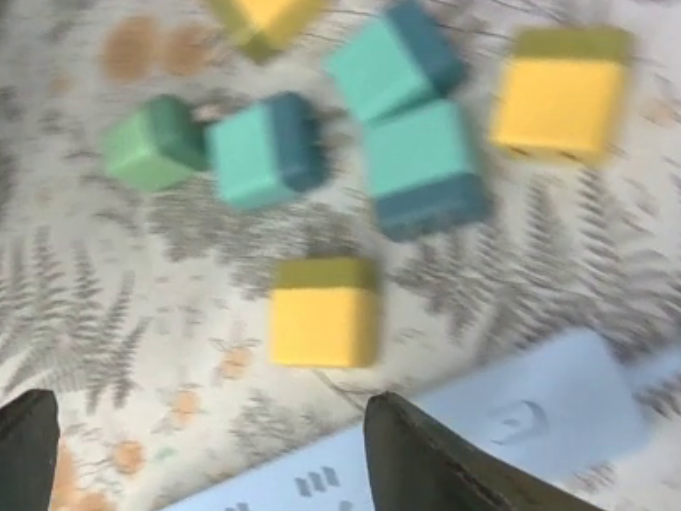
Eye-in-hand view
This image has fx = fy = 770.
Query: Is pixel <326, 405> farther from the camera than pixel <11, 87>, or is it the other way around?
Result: Pixel <11, 87>.
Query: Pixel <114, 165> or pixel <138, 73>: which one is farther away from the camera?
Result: Pixel <138, 73>.
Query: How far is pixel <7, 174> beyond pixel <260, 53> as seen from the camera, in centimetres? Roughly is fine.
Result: 7 centimeters.
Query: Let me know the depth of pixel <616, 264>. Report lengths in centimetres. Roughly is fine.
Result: 30 centimeters.
